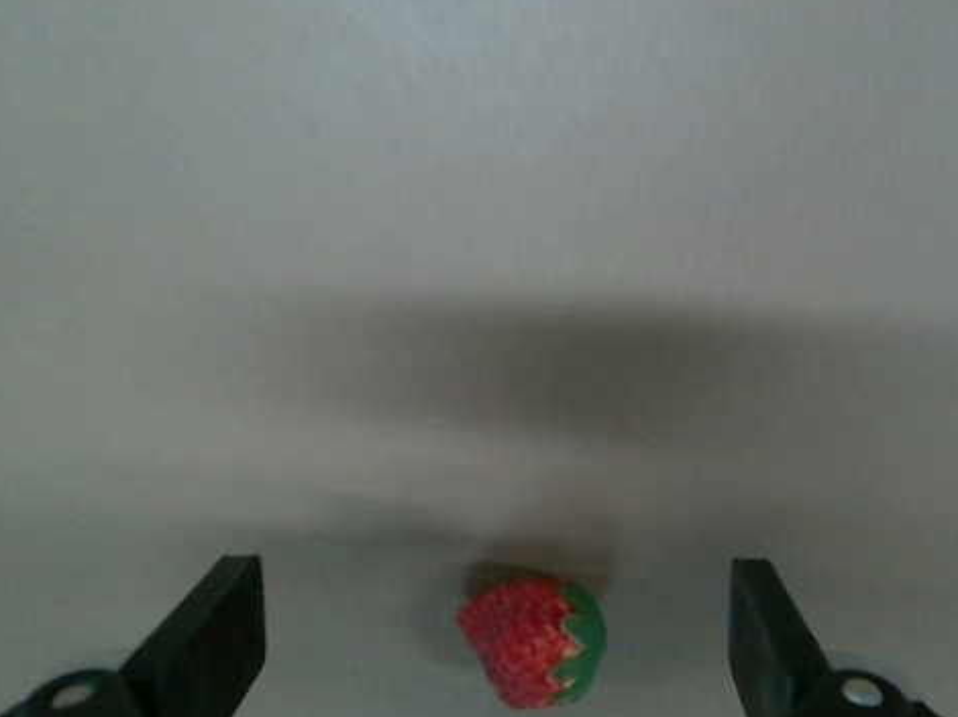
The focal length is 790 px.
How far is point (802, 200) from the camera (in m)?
0.200
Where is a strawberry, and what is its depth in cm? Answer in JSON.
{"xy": [537, 642], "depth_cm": 19.7}
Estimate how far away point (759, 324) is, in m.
0.204
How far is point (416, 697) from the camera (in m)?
0.217
